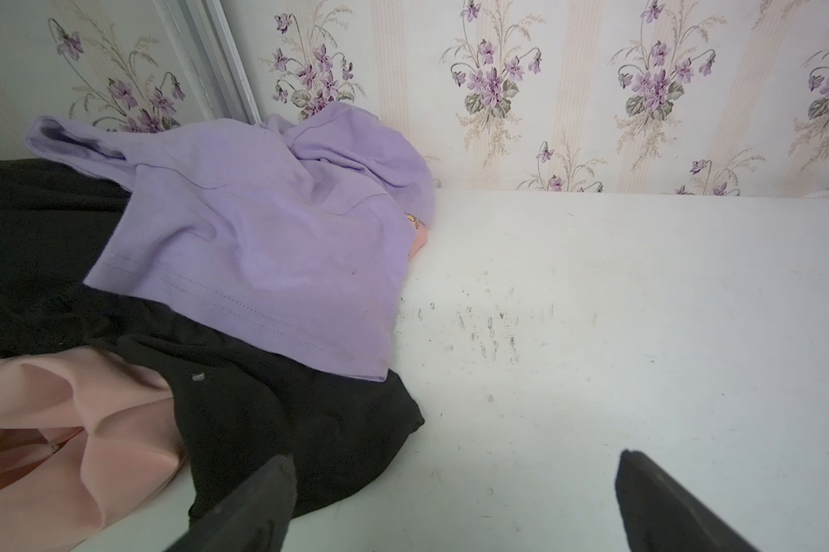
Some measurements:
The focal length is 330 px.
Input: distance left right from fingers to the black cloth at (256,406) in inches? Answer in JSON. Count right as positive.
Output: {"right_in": -4.4}
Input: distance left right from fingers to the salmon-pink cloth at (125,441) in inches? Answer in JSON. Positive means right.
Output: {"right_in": -6.5}
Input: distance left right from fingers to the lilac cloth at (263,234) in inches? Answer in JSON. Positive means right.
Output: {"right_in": -5.6}
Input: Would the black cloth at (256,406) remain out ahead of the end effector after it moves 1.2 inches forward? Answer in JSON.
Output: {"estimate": true}
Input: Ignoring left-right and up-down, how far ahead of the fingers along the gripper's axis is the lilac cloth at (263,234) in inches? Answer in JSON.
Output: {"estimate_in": 6.9}
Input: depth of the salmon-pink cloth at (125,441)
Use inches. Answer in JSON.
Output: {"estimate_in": 6.5}
